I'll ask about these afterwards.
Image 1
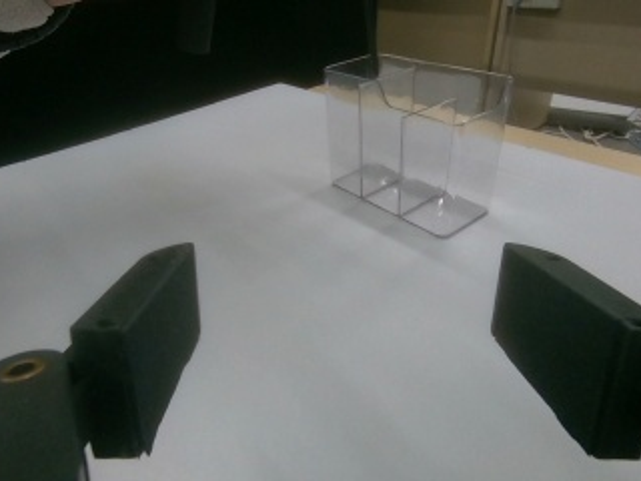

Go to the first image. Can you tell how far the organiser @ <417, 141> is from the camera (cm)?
29.1 cm

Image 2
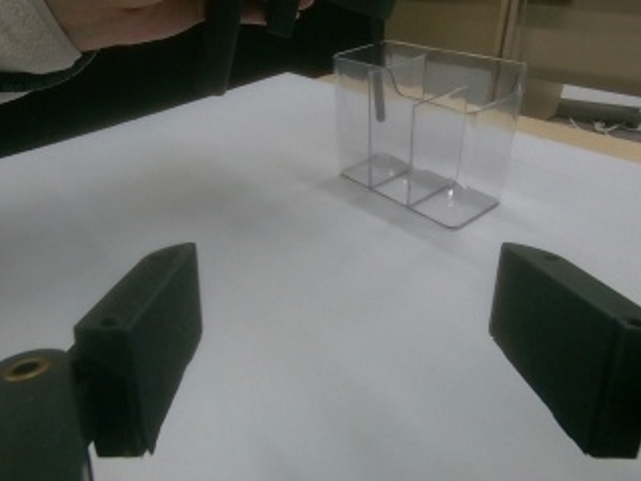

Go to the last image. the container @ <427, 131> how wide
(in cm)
13.1 cm

